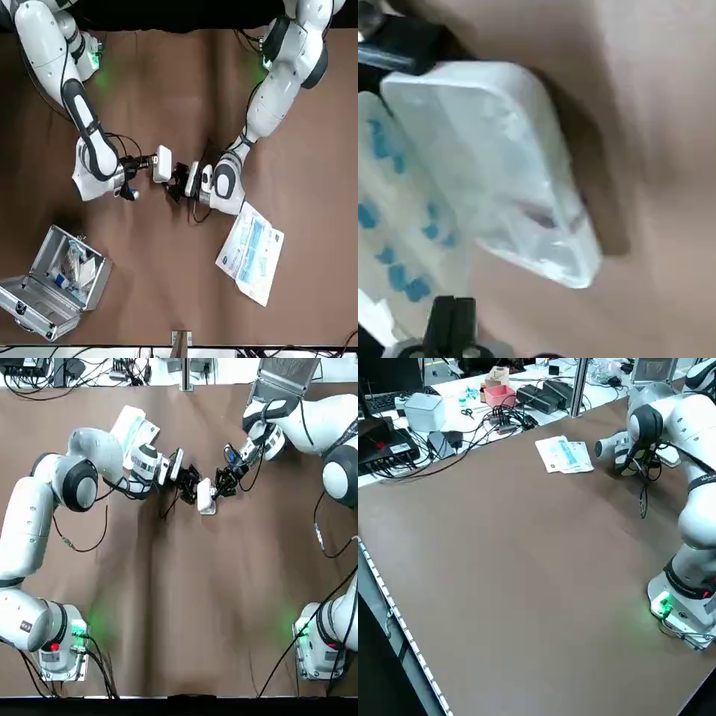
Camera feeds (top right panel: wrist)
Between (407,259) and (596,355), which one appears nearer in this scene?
(407,259)

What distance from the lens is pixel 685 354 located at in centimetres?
21.6

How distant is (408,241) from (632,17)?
0.123 meters

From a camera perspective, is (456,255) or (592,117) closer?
(592,117)

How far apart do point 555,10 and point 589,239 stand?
0.093m

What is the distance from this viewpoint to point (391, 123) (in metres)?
0.173

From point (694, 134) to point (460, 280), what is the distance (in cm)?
13.1

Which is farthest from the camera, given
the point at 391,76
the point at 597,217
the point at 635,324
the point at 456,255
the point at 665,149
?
the point at 635,324

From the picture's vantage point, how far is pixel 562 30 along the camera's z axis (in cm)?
11.8

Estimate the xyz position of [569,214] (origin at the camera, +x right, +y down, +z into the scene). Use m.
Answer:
(0.011, 0.013, 0.161)

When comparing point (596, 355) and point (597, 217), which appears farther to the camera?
point (596, 355)

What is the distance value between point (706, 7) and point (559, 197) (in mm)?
79

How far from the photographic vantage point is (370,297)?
15.2cm

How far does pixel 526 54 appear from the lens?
0.440ft

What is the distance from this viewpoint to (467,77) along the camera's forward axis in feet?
0.437

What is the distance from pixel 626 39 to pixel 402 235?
0.379 ft

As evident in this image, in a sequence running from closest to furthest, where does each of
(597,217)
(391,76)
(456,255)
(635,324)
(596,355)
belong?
(391,76) < (597,217) < (456,255) < (635,324) < (596,355)

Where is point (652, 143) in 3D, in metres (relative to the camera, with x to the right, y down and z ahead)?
(0.033, -0.011, 0.129)

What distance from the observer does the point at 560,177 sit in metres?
0.150

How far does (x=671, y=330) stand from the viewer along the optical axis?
20.6 cm

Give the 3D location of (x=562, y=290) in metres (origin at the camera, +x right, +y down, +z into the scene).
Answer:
(0.014, 0.066, 0.259)

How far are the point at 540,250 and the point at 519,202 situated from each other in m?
0.030

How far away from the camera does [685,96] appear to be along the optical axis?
0.363 feet
